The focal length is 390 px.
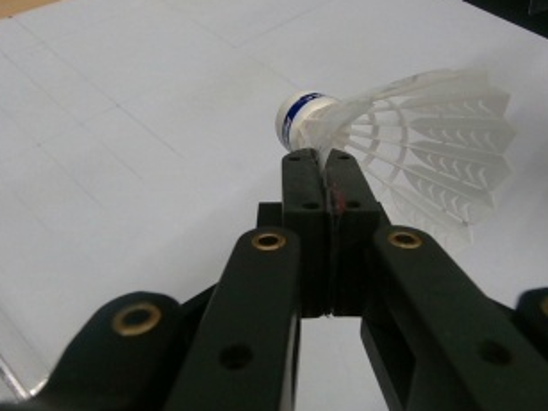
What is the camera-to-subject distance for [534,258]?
24.2 centimetres

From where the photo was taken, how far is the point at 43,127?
275 millimetres

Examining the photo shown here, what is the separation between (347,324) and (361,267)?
0.132 meters

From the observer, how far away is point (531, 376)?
0.150 ft

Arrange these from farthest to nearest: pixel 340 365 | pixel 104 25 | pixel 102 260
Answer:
pixel 104 25
pixel 102 260
pixel 340 365

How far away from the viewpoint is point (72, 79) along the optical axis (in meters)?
0.305

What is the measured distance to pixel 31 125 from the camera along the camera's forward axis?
0.900ft

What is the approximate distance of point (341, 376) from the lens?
19.2 centimetres

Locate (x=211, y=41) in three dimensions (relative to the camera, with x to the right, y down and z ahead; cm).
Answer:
(-5.5, -14.6, 34.8)

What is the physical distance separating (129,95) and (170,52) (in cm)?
6.3

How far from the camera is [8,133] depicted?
10.60 inches

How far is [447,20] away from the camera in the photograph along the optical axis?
408 mm

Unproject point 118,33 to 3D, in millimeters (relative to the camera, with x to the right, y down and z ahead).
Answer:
(-136, -151, 345)

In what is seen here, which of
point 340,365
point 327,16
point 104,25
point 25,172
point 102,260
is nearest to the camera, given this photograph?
point 340,365

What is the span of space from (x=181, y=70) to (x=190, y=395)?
12.33 inches

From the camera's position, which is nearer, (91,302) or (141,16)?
(91,302)

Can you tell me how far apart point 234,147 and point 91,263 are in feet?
0.391

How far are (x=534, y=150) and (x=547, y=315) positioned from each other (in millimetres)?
304

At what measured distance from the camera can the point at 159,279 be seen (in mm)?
216

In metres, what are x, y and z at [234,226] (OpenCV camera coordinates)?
(-0.024, 0.013, 0.239)

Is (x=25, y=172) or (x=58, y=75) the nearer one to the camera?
(x=25, y=172)

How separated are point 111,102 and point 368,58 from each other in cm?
22.7

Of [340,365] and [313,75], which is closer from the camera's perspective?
[340,365]
